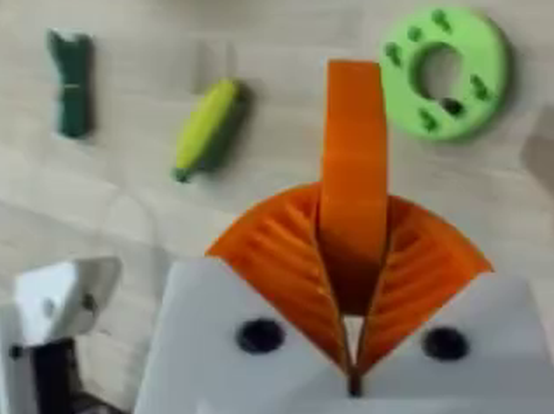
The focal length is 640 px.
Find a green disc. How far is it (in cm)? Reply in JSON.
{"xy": [448, 119], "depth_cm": 40.5}
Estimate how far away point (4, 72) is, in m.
0.693
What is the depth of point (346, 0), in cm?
47.3
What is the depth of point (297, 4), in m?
0.496
